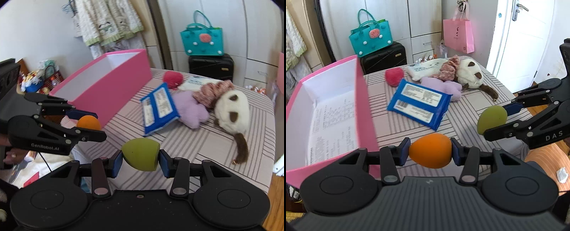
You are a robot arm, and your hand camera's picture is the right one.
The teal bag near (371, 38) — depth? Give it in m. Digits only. 0.758
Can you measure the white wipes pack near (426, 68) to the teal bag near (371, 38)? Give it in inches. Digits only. 26.0
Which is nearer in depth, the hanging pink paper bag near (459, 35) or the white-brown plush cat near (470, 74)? white-brown plush cat
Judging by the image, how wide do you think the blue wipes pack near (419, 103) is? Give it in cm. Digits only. 7.7
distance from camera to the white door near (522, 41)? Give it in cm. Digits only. 76.6
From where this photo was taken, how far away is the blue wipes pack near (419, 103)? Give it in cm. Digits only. 28.6
